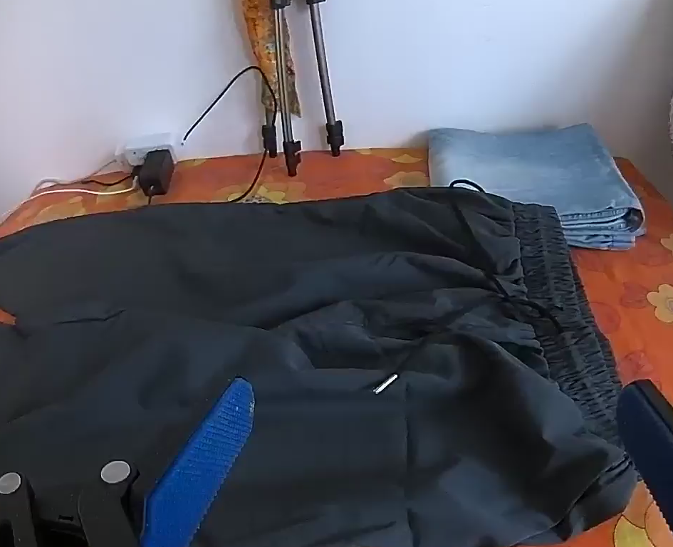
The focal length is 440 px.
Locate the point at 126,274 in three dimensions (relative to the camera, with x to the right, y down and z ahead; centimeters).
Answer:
(-24.0, 0.3, 45.8)

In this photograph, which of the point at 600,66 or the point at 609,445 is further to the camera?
the point at 600,66

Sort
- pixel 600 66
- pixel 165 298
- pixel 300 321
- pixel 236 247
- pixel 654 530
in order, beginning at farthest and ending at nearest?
pixel 600 66 → pixel 236 247 → pixel 165 298 → pixel 300 321 → pixel 654 530

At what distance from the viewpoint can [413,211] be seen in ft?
1.416

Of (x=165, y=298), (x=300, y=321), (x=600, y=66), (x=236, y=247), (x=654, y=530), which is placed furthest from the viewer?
(x=600, y=66)

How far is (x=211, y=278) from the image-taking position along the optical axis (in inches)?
16.43

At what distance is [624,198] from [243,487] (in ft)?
1.478

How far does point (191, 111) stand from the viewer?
2.195 ft

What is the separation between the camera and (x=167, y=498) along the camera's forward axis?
72mm

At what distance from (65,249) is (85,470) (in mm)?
367

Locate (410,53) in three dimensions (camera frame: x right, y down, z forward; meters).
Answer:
(0.096, -0.318, 0.572)

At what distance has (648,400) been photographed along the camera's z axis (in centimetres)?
7.8

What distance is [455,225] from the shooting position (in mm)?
401

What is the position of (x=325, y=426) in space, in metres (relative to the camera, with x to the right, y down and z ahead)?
(-0.010, 0.101, 0.282)

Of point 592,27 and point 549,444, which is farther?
point 592,27

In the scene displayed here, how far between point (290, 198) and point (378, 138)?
195 mm

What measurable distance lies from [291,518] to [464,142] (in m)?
0.520

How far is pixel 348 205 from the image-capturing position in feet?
1.575

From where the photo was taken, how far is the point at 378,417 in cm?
28.2

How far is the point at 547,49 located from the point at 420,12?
0.643 ft

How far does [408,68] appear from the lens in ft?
1.923

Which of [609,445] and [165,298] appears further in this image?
[165,298]

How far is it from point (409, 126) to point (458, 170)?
17.2 centimetres
